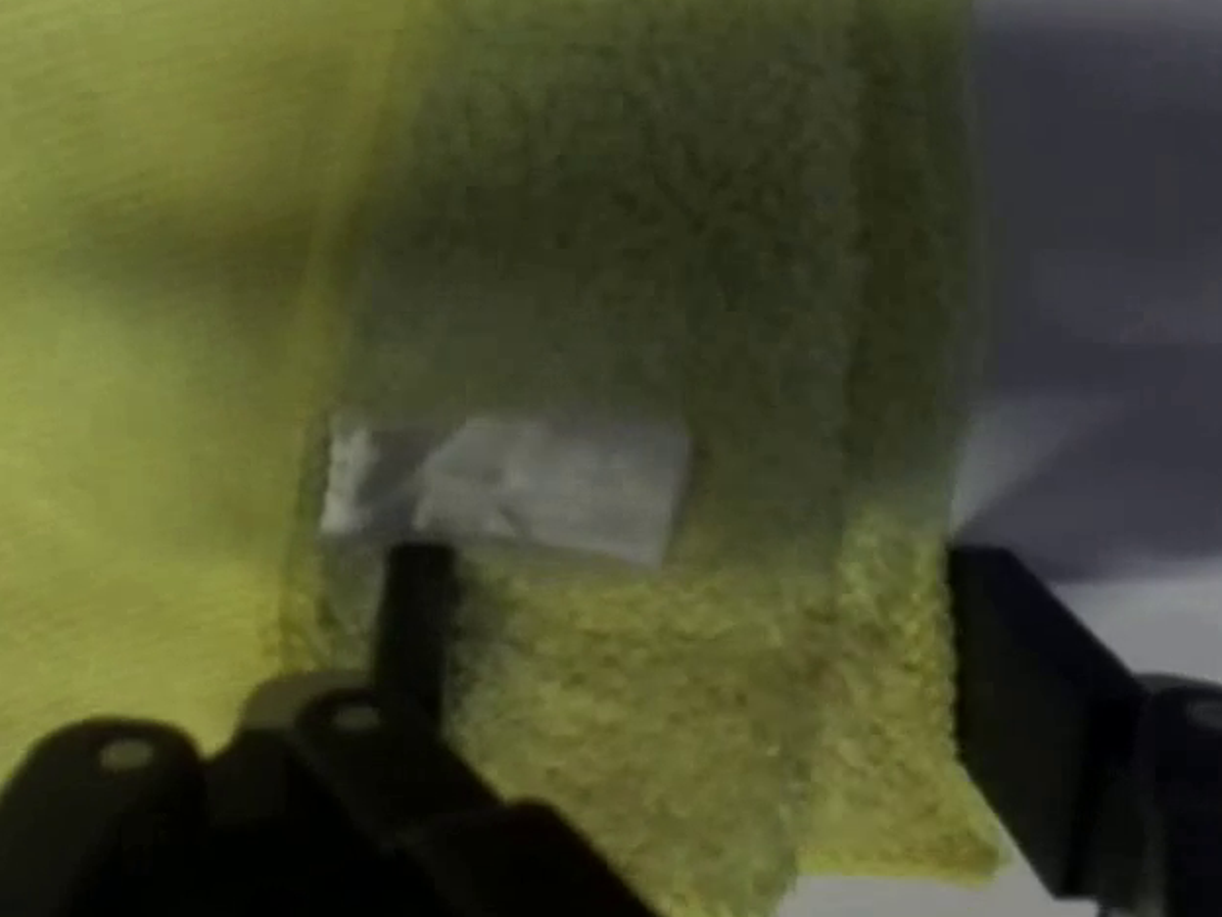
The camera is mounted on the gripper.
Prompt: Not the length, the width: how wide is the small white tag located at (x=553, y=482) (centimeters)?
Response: approx. 1.4 centimeters

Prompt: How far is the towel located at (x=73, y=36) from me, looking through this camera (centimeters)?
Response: approx. 14.1 centimeters

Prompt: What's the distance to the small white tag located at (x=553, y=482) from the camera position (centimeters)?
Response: approx. 15.4 centimeters

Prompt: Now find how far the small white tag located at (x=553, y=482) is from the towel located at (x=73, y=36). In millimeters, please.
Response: approx. 66 millimeters

